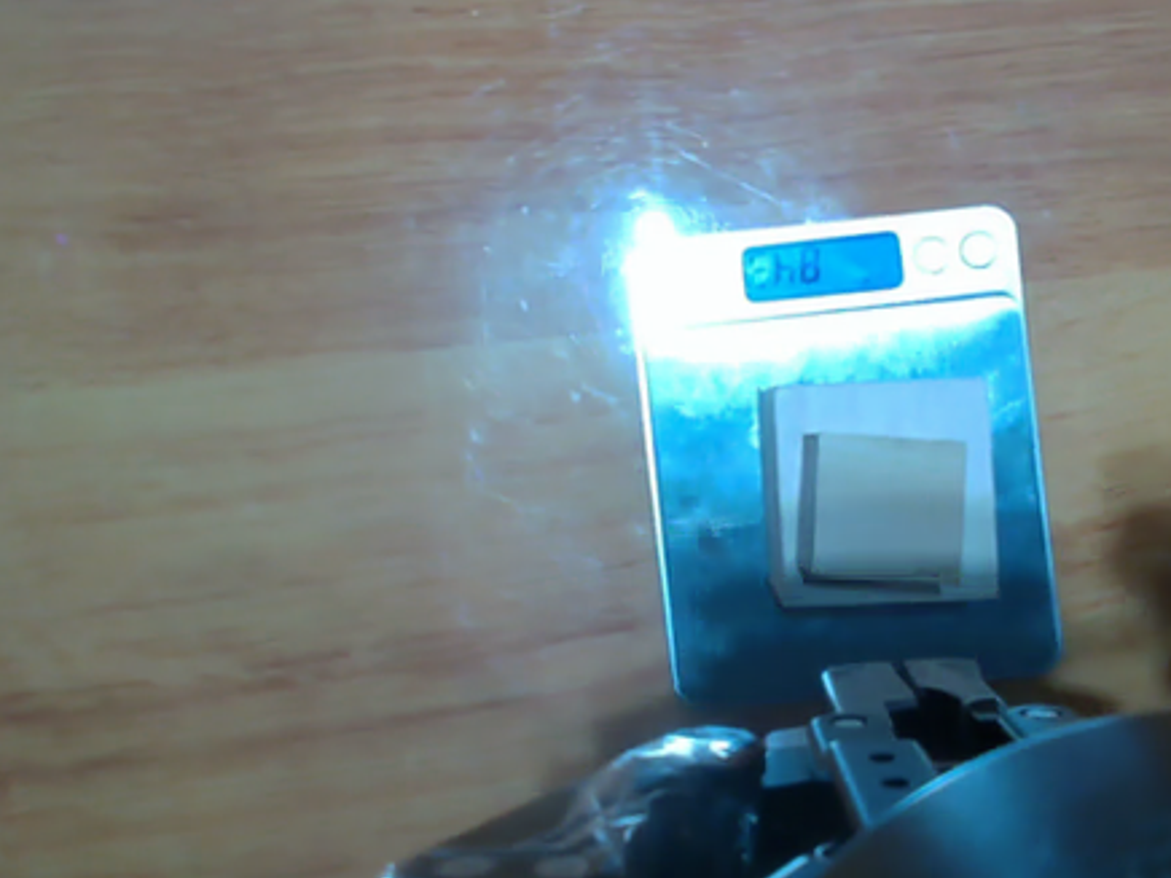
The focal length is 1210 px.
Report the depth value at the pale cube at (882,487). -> 24.5 cm
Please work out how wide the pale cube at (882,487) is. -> 3.3 cm
